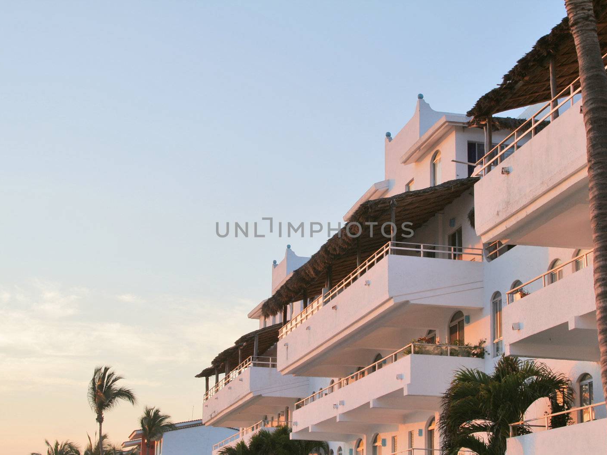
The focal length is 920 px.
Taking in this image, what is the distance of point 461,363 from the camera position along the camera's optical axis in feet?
76.7

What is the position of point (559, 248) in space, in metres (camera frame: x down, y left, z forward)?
(0.46, -5.66, 20.36)

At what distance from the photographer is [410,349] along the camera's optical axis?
24.1 metres

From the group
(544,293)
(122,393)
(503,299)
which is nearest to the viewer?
(544,293)

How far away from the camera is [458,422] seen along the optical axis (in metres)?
18.1

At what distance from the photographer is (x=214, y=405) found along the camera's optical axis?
48.6 metres

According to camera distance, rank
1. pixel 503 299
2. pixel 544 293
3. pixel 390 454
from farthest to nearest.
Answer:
pixel 390 454 > pixel 503 299 > pixel 544 293

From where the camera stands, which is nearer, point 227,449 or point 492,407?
point 492,407

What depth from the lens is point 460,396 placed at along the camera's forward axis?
60.1ft

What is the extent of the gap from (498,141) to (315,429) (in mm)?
12004

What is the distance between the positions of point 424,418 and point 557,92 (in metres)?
11.7

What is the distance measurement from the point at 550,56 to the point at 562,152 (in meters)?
3.29

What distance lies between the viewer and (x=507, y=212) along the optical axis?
17.4m

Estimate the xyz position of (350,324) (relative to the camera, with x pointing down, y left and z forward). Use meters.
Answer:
(2.87, -1.40, 27.38)

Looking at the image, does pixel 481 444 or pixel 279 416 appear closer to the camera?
pixel 481 444

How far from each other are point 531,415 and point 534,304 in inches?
137

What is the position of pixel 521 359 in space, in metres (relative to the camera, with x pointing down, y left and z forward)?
(2.96, -4.88, 20.68)

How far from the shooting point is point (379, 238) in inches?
1093

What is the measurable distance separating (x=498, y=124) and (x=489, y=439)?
414 inches

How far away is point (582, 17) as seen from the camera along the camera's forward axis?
10.6 metres

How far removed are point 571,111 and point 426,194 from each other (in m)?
9.69

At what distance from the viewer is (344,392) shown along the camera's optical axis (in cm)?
2889

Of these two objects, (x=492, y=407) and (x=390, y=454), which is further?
(x=390, y=454)
